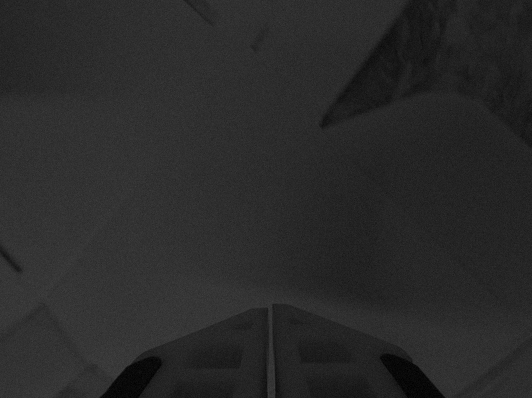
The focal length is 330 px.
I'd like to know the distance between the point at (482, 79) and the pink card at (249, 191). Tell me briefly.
They're about 8.9 cm apart.

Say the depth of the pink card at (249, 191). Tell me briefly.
Its depth is about 12.7 cm.

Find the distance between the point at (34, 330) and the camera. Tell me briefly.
I'd estimate 15.8 cm.

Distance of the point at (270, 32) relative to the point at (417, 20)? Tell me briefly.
Around 5.1 cm, point to point.

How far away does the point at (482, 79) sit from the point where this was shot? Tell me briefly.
I'd estimate 10.6 cm.

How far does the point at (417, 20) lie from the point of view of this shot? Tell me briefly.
Approximately 10.9 cm.

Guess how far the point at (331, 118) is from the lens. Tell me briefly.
That's 11.8 cm.

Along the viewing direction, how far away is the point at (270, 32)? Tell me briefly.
The point at (270, 32) sits about 12.0 cm away.

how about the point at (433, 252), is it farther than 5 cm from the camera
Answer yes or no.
Yes

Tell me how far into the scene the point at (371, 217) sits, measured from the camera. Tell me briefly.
The camera is 11.8 cm from the point at (371, 217).

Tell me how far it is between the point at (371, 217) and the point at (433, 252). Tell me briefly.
2.5 cm

